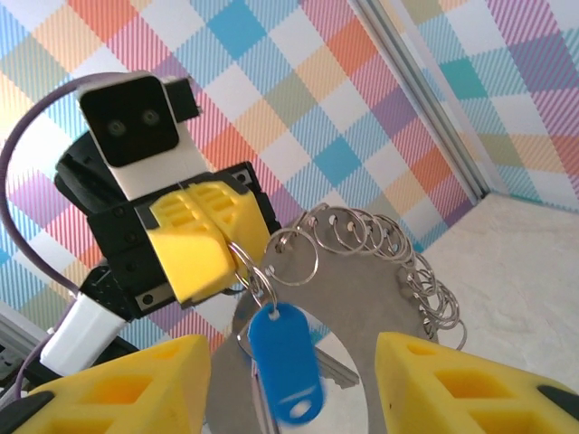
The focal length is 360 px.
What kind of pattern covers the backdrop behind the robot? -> Multicoloured checks with striped squares
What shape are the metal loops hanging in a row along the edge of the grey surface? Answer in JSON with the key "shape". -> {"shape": "circular ring"}
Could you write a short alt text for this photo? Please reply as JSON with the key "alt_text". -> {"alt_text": "A robot gripper with yellow fingertips holds a blue tag by a metal ring, near a row of other metal rings."}
what depth is the surface at x=353, y=98 at -> 79.0 cm
The point @ x=285, y=363 is how far from the camera? -> 13.2 cm
